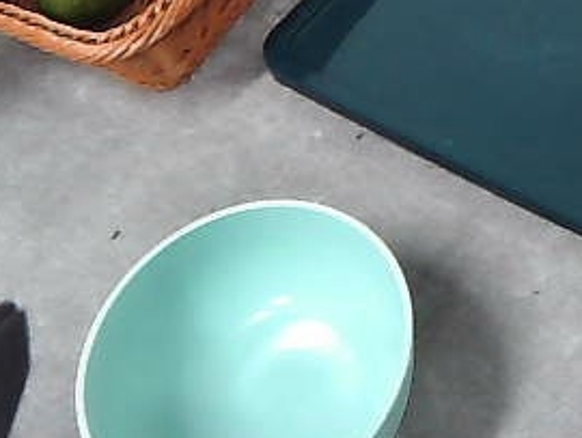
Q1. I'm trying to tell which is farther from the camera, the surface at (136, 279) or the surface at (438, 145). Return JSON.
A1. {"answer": "surface at (438, 145)"}

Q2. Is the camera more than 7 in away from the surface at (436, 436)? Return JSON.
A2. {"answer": true}

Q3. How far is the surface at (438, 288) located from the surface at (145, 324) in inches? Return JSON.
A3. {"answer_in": 4.6}

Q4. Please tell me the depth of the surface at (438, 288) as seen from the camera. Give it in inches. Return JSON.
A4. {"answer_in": 15.8}

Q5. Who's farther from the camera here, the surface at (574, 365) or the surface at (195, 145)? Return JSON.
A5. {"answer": "surface at (195, 145)"}

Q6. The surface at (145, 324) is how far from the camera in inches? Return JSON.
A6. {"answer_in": 15.0}

